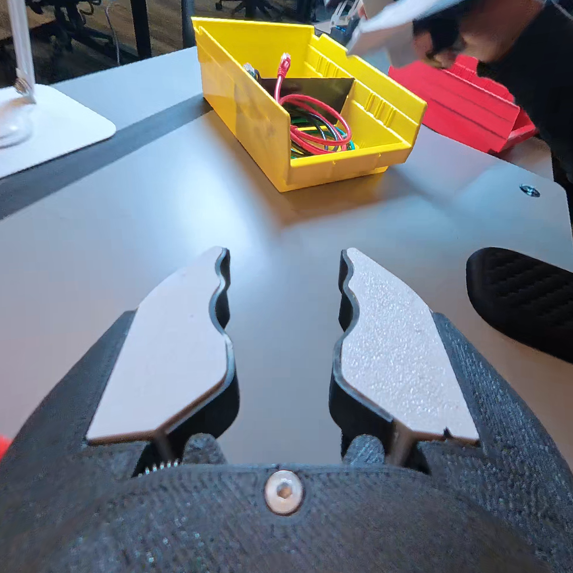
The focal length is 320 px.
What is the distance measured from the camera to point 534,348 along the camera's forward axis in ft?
1.07

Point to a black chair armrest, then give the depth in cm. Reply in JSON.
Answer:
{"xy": [548, 309], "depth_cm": 33.7}

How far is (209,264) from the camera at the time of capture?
112 mm

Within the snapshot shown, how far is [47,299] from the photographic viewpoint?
0.852 feet

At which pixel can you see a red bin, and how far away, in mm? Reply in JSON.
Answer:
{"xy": [461, 106], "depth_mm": 589}

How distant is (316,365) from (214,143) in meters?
0.34

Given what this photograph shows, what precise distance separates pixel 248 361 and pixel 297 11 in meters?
4.48

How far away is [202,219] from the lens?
1.138ft

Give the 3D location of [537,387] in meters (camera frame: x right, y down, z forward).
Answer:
(0.231, 0.091, 0.301)

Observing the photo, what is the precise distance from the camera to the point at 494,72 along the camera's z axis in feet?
1.05

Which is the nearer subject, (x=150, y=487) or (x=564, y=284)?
(x=150, y=487)

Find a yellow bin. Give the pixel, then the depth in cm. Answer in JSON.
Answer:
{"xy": [247, 106], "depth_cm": 38.5}

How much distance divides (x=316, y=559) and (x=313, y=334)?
245 millimetres

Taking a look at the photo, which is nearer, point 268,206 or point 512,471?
point 512,471

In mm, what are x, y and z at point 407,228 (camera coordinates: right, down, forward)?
(154, -76, 406)

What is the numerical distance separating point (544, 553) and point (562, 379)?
0.35 meters

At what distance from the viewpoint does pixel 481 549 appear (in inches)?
1.81

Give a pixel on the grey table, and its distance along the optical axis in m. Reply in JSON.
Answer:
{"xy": [111, 263], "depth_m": 0.292}

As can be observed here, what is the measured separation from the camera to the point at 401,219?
41.6 centimetres

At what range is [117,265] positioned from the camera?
0.29 meters

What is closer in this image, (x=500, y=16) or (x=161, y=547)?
(x=161, y=547)
